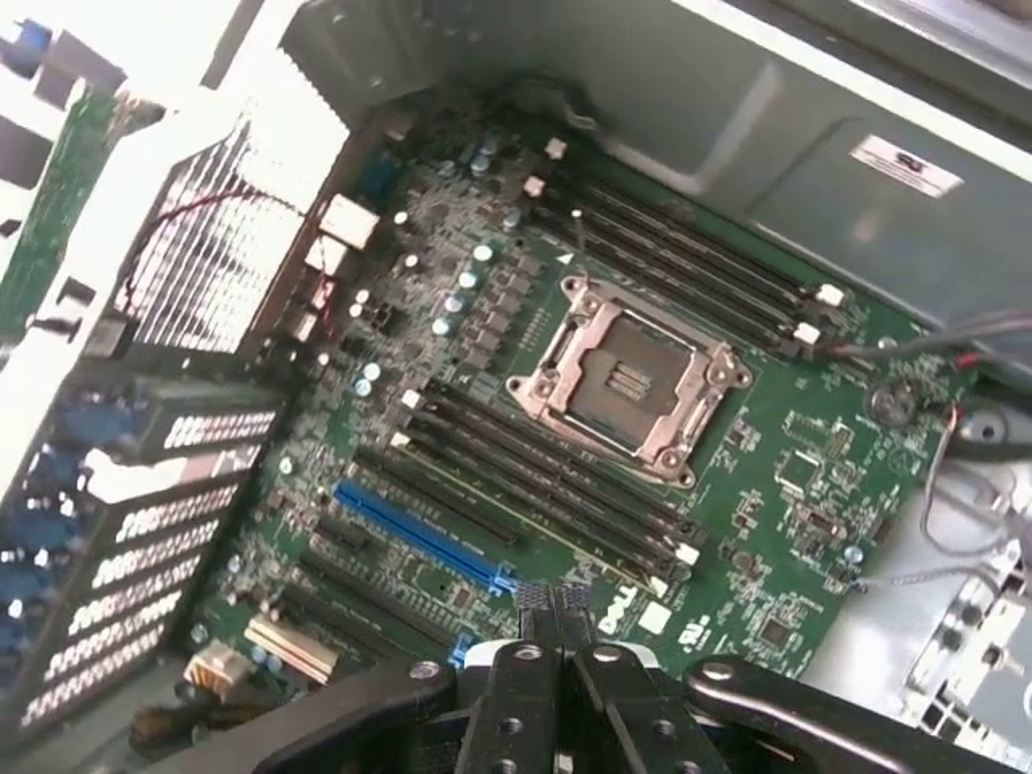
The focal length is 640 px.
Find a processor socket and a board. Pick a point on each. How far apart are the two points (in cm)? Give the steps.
Processor socket: at (629, 382), depth ≈ 30.9 cm
Board: at (797, 492), depth ≈ 30.5 cm
Difference across the image ≈ 9.6 cm
Depth difference = 30.9 - 30.5 = 0.4 cm
Straight-line distance = √(difference across the image² + depth difference²) = √(9.6² + 0.4²) = 9.6 cm
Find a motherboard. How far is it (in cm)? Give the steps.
Location: (571, 382)
Edge pixels: (304, 365), (863, 570)
Span in pixels = √((863 - 304)² + (570 - 365)²) = 595 px
Real span ≈ 29.3 cm
Distance = focal length · real span / span in pixels = 640 · 29.3 / 595 = 31.5 cm
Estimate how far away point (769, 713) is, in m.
0.086
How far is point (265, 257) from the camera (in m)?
0.271
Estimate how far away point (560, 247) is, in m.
0.313
